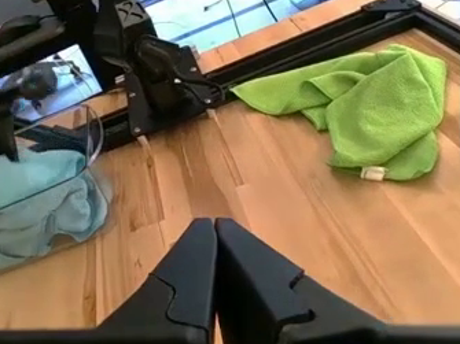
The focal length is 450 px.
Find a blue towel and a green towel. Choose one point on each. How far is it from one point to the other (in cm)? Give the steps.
Blue towel: at (62, 206), depth: about 52.2 cm
Green towel: at (370, 93), depth: about 49.7 cm
Difference in the image plane: about 37.3 cm
Depth difference = 52.2 - 49.7 = 2.5 cm
Distance = sqrt(difference in the image plane^2 + depth difference^2) = sqrt(37.3^2 + 2.5^2) = 37.4 cm
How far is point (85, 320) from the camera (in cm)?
45.1
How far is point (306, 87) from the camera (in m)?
0.561
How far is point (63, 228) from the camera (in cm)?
53.3
